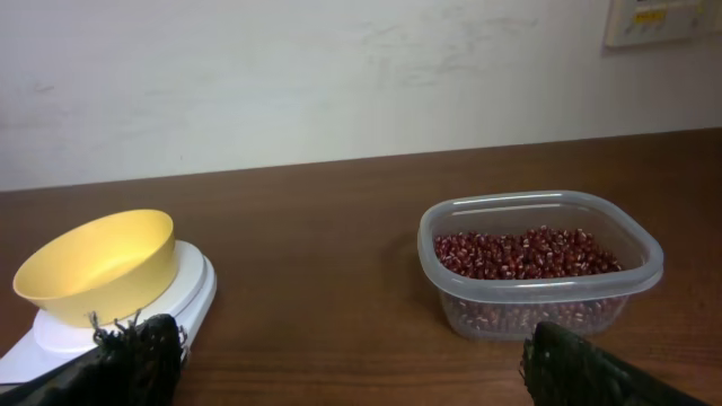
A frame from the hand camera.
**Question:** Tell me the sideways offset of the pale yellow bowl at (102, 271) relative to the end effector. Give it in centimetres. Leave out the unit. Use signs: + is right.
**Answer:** -24.9

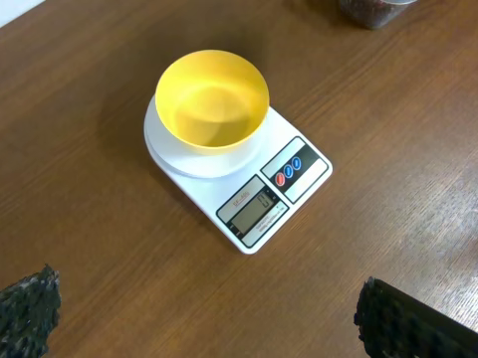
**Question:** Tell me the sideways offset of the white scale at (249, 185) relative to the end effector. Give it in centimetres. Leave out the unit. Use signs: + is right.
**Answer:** 4.2

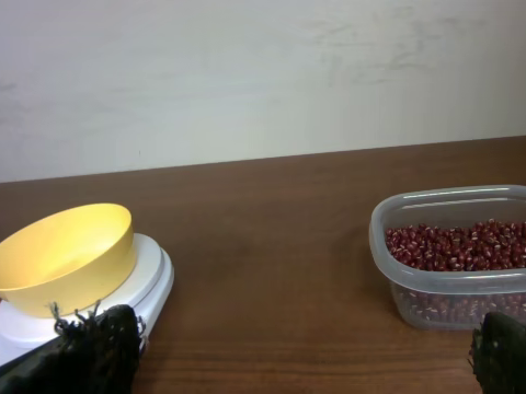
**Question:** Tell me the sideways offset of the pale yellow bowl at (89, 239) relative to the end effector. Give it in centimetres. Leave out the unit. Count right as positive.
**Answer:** -23.0

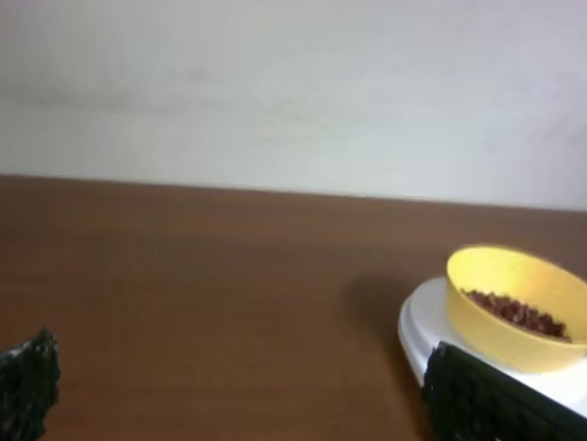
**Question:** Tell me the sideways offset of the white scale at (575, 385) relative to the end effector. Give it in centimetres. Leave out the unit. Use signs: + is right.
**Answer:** 25.0

